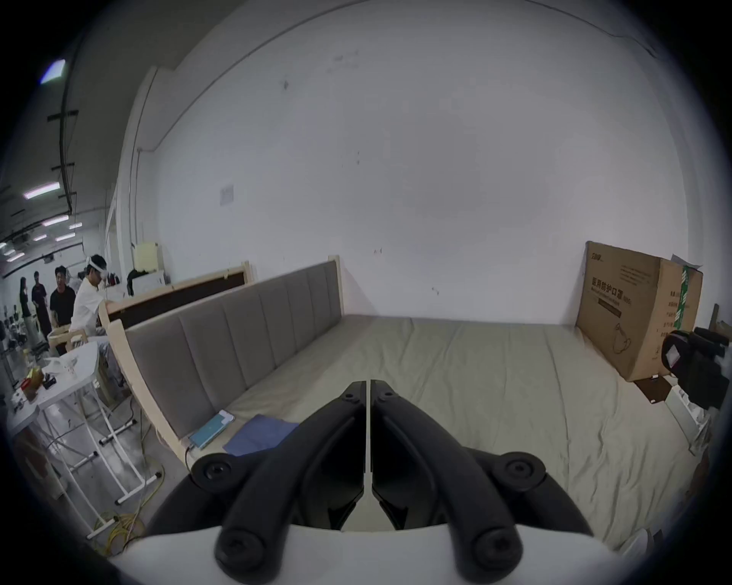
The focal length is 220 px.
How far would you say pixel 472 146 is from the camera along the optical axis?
2.866 feet

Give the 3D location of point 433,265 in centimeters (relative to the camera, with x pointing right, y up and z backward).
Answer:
(36.3, 15.2, -113.7)

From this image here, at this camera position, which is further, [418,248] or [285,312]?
[418,248]

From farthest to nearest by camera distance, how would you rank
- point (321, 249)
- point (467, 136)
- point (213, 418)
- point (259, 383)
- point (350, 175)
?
point (321, 249)
point (350, 175)
point (467, 136)
point (259, 383)
point (213, 418)

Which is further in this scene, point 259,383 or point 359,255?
point 359,255

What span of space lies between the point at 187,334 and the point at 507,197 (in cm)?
143.7

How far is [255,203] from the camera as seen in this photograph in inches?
56.53

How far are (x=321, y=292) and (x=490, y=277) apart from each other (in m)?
0.91

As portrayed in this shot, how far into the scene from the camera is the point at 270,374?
0.76m

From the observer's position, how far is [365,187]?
3.741 ft

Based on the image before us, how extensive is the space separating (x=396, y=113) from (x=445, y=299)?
111.0cm

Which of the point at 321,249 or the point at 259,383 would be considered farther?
the point at 321,249

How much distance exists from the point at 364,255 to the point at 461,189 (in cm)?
66.0

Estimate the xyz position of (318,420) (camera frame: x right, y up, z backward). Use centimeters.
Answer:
(-1.8, -4.8, -7.2)

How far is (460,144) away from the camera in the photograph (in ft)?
2.92

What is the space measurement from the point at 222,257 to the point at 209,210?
0.51m

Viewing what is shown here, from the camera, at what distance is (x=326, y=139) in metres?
1.12

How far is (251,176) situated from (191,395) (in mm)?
1577

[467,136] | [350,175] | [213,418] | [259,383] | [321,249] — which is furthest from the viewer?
[321,249]

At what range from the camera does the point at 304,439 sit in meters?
0.06

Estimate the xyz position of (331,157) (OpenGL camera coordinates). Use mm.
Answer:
(-211, 830, -1150)

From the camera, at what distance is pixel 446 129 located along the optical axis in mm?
889

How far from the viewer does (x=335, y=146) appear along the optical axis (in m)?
1.12
